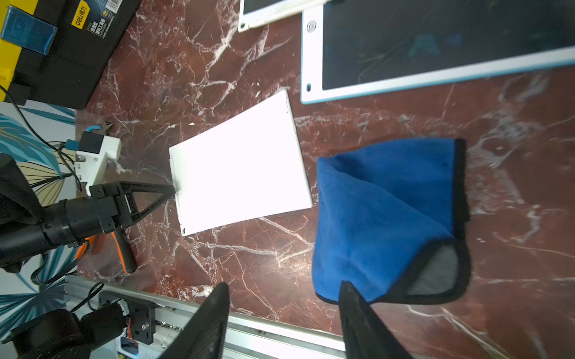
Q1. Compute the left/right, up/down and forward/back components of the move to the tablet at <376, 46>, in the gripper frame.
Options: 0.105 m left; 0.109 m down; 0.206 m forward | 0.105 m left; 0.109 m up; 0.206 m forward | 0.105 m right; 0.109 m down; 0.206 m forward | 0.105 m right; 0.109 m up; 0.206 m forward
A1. 0.105 m right; 0.109 m up; 0.206 m forward

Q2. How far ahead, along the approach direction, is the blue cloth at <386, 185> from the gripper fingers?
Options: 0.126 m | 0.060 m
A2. 0.126 m

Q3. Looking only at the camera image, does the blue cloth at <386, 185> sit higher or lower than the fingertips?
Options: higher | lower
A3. higher

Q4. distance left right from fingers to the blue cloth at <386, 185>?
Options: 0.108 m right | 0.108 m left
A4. 0.108 m right

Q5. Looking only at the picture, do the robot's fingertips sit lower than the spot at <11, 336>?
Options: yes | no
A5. no

